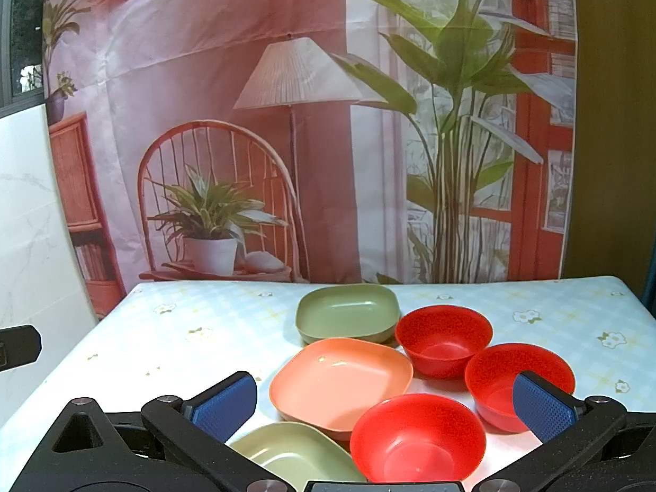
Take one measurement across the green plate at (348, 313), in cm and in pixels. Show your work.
Physical span ≈ 15.3 cm
Opposite edges: (295, 315), (400, 312)
Apparent span = √((400 - 295)² + (315 - 312)²) = 105 px
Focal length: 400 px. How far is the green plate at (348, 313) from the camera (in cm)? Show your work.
Depth = focal length × physical span / apparent span = 400 × 15.3 / 105 = 58.3 cm
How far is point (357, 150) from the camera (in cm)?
67.3
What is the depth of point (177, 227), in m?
0.794
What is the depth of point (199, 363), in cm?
50.5
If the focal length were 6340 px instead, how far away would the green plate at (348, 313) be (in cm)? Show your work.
Depth = focal length × physical span / apparent span = 6340 × 15.3 / 105 = 923.8 cm
